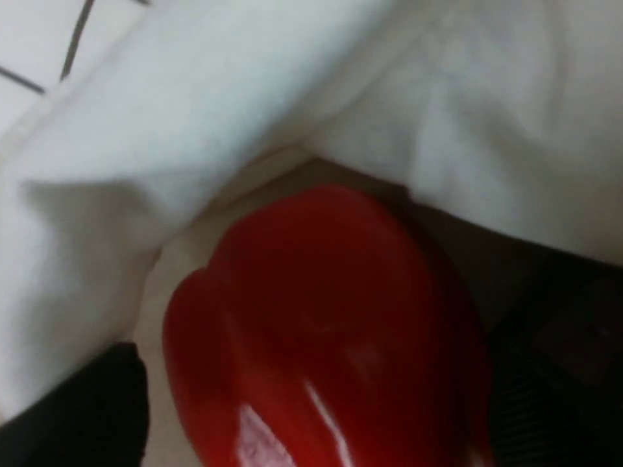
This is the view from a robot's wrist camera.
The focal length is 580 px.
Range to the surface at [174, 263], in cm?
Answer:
19.2 centimetres.
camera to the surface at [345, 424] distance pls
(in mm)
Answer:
112 millimetres.
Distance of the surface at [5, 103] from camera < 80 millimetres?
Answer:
No.
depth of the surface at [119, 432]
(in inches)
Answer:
4.0 inches.
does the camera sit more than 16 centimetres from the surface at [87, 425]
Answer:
No.
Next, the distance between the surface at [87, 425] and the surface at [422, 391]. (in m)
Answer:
0.062 metres.
